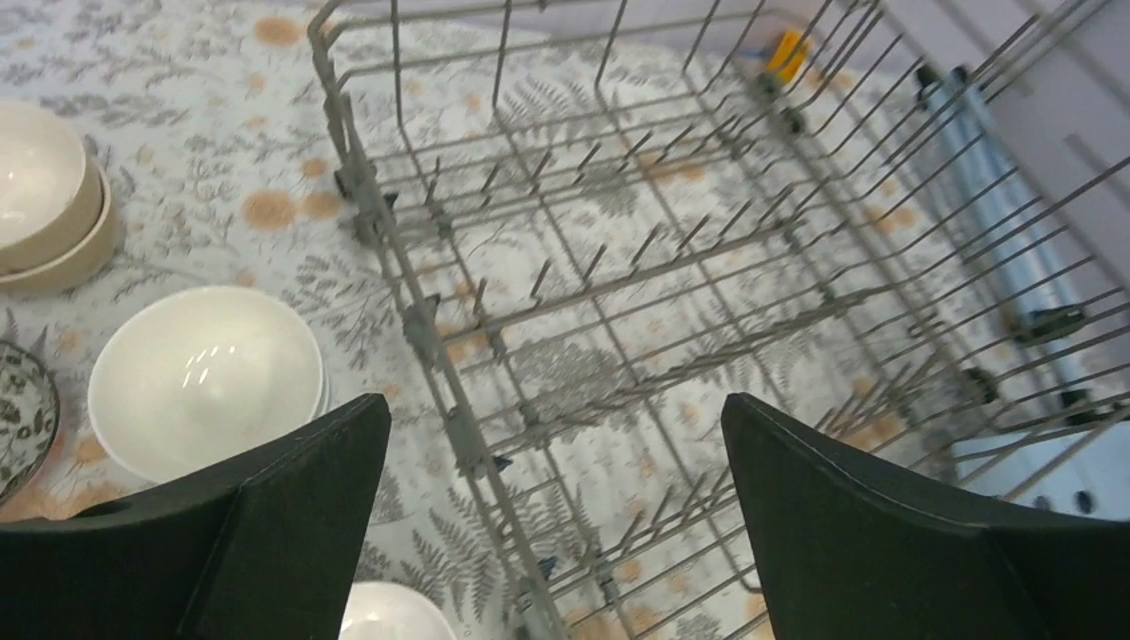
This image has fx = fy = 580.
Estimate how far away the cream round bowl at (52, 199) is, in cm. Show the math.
Physical span ≈ 9.5 cm
Opposite edges: (51, 112), (51, 260)
Apparent span = 260 - 112 = 148 px
Distance = focal length × physical span / apparent span = 580 × 9.5 / 148 = 37.2 cm
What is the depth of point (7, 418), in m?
0.358
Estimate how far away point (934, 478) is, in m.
0.514
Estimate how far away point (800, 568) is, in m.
0.103
